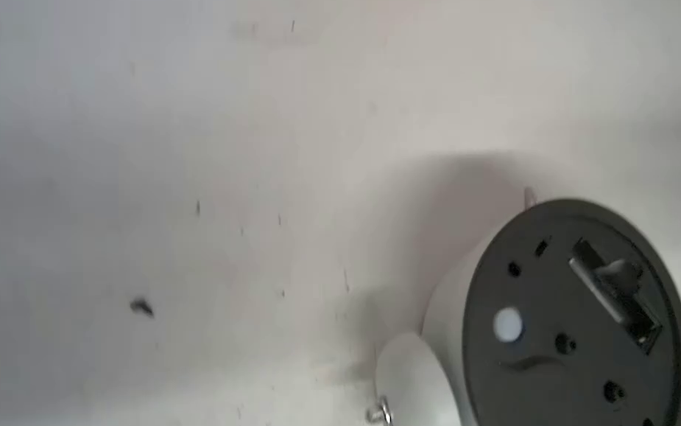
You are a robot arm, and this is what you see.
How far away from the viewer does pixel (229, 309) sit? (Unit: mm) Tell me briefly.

Estimated at 206 mm.

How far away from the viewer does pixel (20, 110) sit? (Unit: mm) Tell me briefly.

Estimated at 199 mm.

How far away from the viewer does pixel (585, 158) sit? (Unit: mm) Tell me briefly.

Estimated at 290 mm.

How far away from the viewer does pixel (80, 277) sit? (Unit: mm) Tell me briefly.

Estimated at 192 mm.

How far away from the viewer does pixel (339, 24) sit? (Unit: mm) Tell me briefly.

Estimated at 256 mm.

